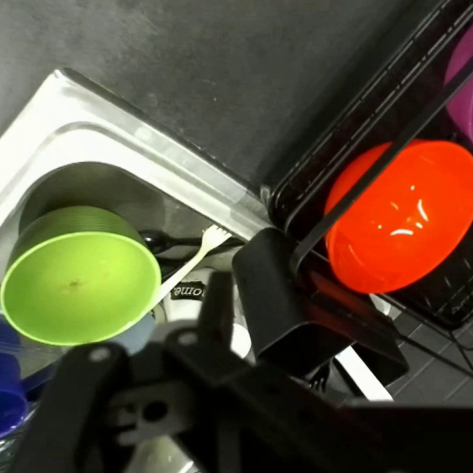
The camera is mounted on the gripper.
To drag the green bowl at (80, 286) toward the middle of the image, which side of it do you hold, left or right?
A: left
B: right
B

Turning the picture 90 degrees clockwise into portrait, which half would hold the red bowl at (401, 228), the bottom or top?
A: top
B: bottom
B

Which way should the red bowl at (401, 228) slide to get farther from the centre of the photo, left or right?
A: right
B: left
A

